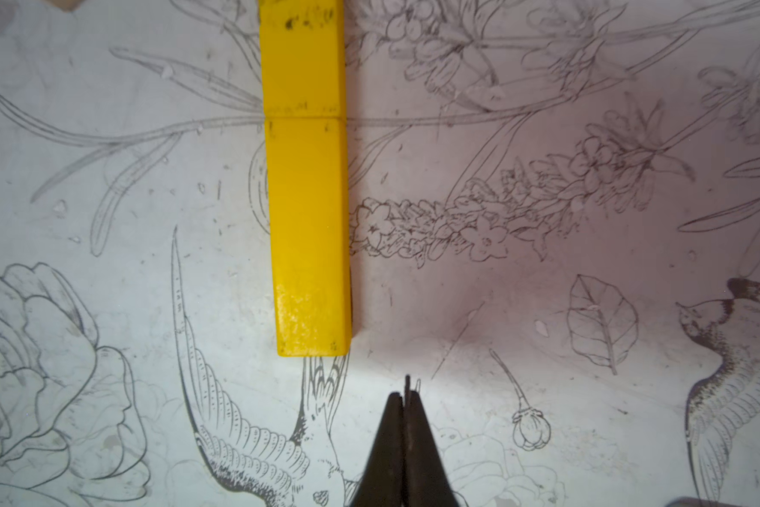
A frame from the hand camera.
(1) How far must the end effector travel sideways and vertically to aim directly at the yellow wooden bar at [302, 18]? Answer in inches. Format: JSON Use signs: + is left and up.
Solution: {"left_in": 1.6, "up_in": 4.4}
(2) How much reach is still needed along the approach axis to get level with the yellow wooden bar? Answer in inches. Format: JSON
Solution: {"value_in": 2.8}
